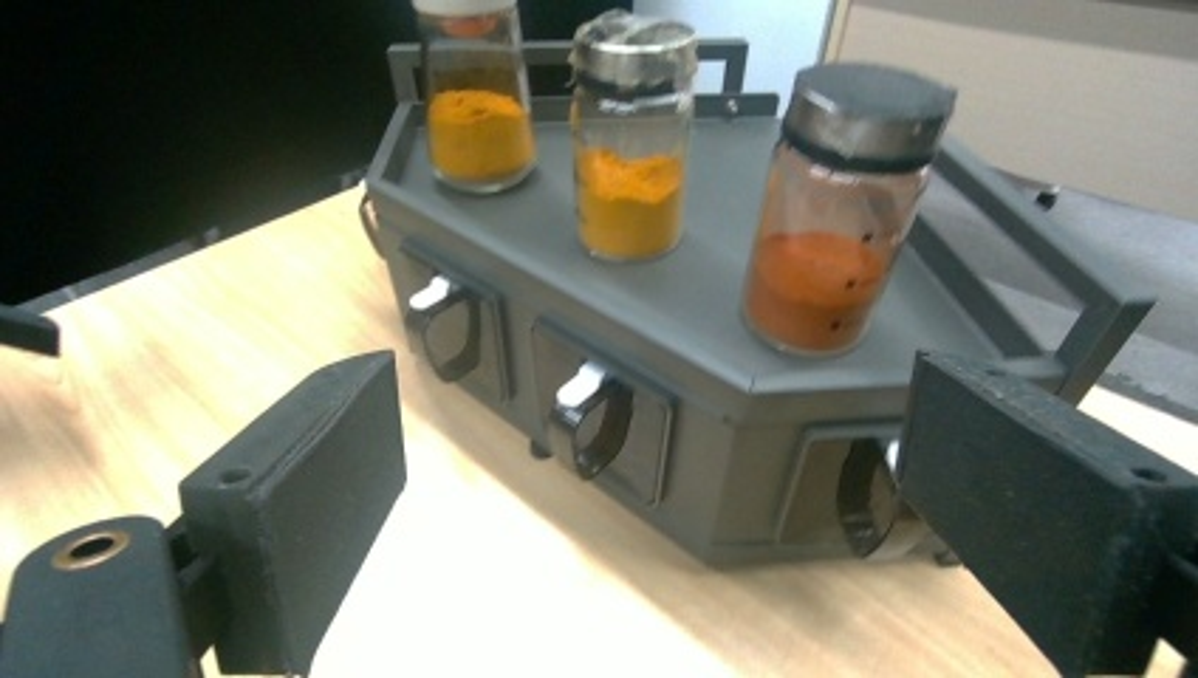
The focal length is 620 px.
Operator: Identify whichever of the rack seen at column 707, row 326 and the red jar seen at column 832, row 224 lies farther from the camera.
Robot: rack
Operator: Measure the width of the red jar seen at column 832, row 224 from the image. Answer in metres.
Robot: 0.056
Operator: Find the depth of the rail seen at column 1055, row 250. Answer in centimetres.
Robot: 20.1
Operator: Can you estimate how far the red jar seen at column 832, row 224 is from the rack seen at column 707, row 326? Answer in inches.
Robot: 2.9
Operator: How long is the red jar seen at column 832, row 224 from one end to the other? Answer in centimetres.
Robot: 11.7
